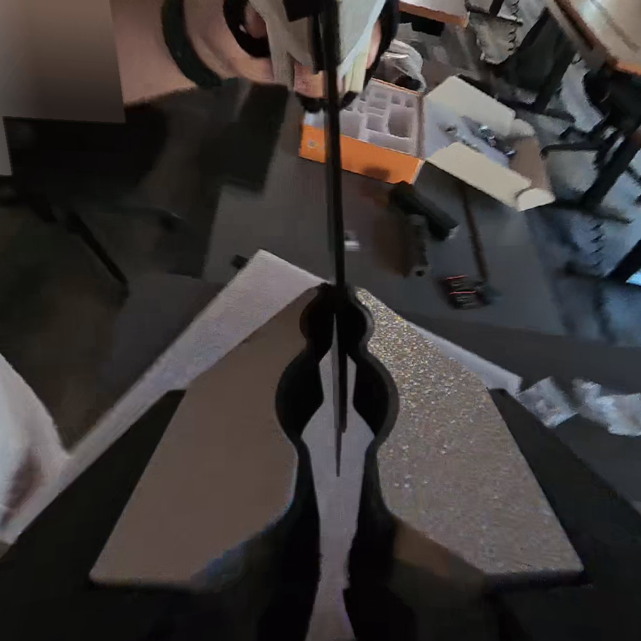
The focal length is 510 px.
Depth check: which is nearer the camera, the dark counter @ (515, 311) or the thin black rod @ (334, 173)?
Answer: the thin black rod
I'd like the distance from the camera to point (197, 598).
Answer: around 6 centimeters
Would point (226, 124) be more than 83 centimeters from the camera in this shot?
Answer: yes
